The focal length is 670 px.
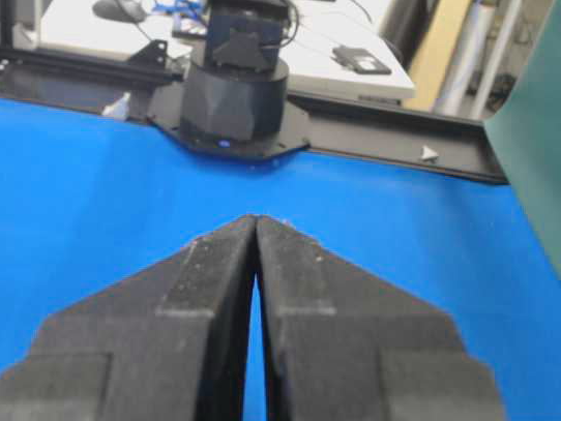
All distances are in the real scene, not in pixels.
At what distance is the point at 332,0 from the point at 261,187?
901 millimetres

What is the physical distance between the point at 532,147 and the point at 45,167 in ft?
1.838

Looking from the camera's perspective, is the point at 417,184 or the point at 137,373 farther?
the point at 417,184

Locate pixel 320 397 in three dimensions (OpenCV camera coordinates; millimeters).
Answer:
(5, 22, 78)

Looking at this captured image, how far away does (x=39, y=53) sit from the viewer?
89.0 cm

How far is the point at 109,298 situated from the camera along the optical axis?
97 mm

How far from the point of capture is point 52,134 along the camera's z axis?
0.729 metres

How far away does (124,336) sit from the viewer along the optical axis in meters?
0.084

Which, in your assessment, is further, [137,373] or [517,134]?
[517,134]

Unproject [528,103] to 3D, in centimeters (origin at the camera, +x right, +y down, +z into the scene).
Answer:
(31.3, -13.5, 86.1)

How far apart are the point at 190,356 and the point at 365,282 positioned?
0.036 m

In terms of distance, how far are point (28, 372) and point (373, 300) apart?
4.8 centimetres

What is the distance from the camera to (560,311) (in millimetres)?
652

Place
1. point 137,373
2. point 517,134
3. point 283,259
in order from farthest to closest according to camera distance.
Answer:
point 517,134
point 283,259
point 137,373

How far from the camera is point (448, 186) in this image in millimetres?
801

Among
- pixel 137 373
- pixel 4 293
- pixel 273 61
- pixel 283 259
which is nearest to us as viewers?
pixel 137 373

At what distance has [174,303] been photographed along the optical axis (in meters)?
0.096

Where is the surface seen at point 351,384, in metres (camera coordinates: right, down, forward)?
(0.008, 0.020, 0.079)

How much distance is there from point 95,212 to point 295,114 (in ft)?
1.019

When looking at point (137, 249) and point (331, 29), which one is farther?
point (331, 29)

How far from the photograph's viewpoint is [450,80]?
7.722ft

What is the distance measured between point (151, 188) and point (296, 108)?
0.827 feet

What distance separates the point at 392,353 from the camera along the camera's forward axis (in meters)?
0.082
